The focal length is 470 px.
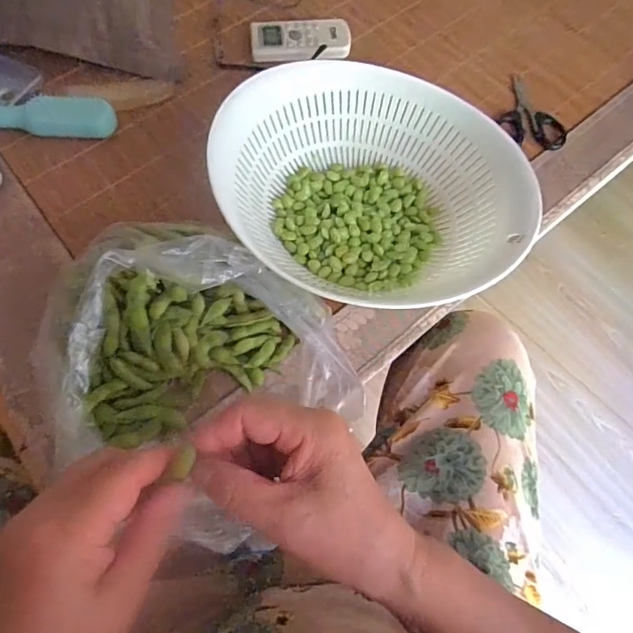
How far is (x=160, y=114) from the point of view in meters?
0.545

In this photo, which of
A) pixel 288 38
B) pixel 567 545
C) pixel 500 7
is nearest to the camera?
pixel 288 38

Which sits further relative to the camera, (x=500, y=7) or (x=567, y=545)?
(x=567, y=545)

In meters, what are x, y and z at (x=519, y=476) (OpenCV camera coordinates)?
(0.178, 0.141, 0.428)

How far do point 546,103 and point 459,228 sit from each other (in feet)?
0.801

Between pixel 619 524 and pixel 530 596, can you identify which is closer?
pixel 530 596

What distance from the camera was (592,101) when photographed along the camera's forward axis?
574mm

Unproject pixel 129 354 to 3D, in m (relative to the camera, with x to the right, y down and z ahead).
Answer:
(-0.159, 0.032, 0.391)

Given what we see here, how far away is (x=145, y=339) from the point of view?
39.0 centimetres

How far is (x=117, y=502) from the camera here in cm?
22.3

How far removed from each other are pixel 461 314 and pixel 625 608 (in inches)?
27.74

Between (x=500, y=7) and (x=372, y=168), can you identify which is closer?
(x=372, y=168)

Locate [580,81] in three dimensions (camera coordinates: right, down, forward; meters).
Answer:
(0.323, -0.289, 0.590)

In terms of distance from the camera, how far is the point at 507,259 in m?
0.384

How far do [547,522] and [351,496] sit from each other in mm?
787

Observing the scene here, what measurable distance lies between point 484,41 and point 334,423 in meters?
0.593

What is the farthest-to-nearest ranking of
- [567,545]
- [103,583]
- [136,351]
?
[567,545] > [136,351] > [103,583]

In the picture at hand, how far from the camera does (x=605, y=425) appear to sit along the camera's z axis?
2.997 feet

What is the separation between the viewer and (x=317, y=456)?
237 millimetres

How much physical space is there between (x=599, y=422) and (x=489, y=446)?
2.023 ft

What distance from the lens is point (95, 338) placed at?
1.202 ft

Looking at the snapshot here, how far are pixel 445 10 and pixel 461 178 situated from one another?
0.313 metres

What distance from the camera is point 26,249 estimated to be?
0.467 metres
